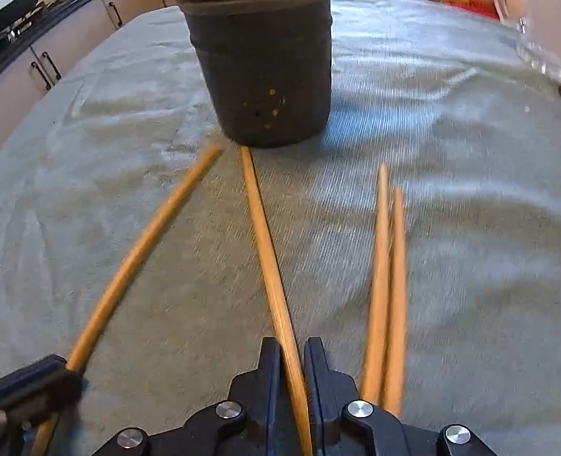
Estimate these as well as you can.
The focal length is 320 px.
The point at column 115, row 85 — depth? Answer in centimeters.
28
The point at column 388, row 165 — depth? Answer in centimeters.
17
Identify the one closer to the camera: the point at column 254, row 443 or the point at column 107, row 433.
point at column 254, row 443
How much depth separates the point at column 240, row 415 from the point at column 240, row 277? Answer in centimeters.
7
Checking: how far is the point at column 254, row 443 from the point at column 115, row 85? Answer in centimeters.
34
